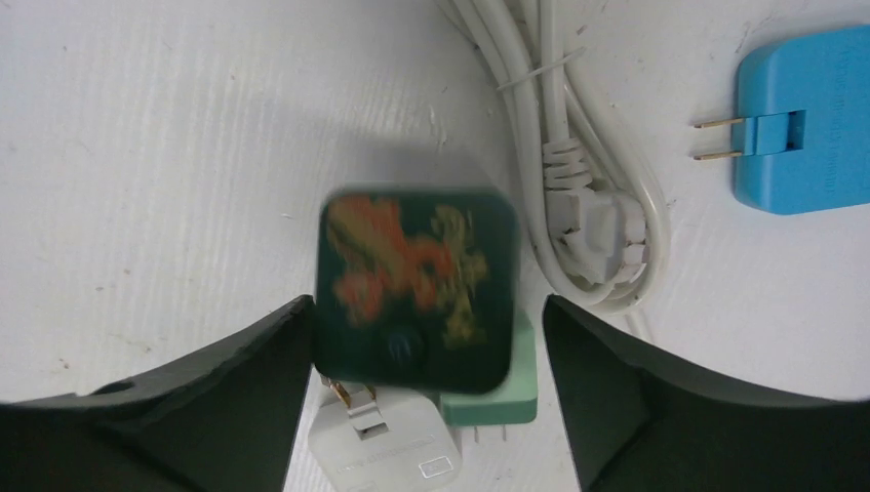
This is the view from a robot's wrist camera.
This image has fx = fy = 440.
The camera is 0.184 metres above the work surface.
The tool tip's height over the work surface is 0.046 metres.
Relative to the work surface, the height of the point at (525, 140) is 0.027 metres.
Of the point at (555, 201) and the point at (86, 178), the point at (86, 178) is lower.
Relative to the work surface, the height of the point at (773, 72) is 0.016 metres.
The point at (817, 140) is 0.017 metres above the work surface.
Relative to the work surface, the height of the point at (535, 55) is 0.027 metres.
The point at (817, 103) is 0.017 metres above the work surface.
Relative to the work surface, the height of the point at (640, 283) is 0.029 metres.
